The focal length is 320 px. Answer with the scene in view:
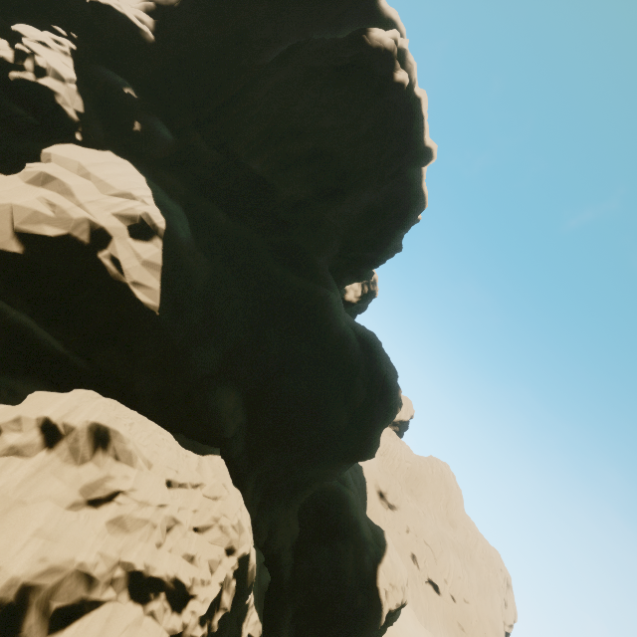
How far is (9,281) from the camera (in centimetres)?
1557

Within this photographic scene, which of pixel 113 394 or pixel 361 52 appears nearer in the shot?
pixel 113 394

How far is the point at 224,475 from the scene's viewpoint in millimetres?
16141

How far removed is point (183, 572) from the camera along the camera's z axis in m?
12.8

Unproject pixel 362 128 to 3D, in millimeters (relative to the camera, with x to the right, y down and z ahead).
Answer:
(3785, -16204, 27219)

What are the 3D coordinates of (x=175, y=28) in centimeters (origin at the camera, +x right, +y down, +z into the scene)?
(-994, -2018, 2216)

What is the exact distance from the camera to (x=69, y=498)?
10586 mm

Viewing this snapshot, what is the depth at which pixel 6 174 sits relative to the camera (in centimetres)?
1566

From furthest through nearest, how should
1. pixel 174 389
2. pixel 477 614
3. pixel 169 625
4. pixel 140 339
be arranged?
pixel 477 614 > pixel 174 389 > pixel 140 339 > pixel 169 625

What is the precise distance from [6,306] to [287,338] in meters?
19.8

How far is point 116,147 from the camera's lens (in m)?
20.2

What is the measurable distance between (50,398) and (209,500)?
8074mm

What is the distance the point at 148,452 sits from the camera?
1377cm

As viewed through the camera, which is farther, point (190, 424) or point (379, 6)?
point (379, 6)

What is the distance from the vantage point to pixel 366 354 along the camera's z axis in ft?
122

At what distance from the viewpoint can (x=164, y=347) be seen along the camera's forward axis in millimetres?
20422

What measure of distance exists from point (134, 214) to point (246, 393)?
15.7 meters

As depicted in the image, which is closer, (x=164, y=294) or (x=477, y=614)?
(x=164, y=294)

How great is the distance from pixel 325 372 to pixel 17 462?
908 inches

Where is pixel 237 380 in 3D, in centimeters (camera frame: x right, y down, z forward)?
(-672, 515, 2639)

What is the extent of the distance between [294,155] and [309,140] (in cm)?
177

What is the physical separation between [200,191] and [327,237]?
41.7ft

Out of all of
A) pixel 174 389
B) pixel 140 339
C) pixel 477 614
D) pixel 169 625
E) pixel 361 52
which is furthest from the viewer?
pixel 477 614
